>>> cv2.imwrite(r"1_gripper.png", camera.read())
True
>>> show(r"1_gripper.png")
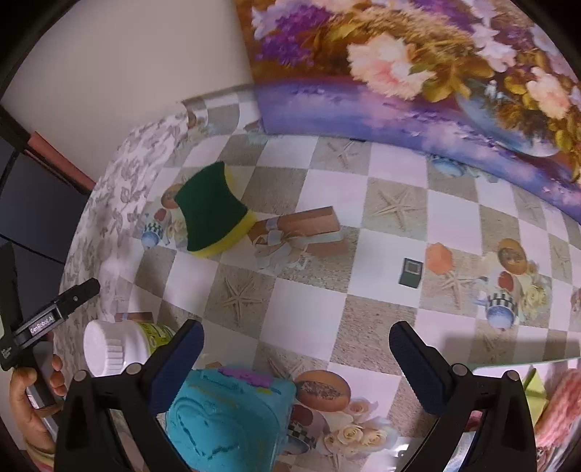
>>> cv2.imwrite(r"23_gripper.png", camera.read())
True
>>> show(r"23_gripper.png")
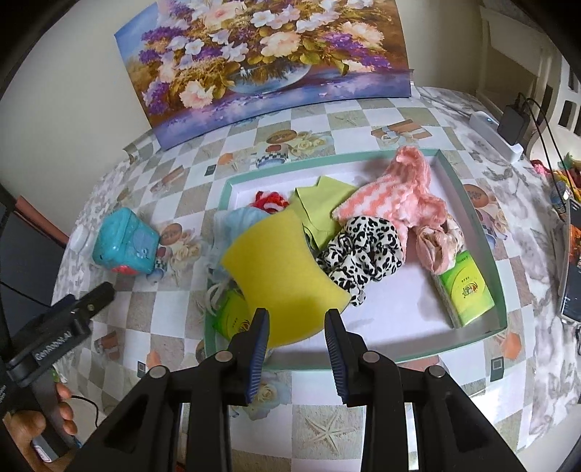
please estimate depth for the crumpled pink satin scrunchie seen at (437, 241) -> 0.162 m
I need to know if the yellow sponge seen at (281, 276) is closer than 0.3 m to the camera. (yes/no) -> yes
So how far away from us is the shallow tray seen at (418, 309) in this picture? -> 0.186 m
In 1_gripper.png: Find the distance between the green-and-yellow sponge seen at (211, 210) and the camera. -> 0.214 m
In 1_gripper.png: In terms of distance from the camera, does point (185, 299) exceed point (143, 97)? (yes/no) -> no
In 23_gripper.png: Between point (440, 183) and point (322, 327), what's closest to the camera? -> point (322, 327)
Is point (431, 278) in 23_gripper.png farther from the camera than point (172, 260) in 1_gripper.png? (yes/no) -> no
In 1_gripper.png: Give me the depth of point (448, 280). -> 0.169 m
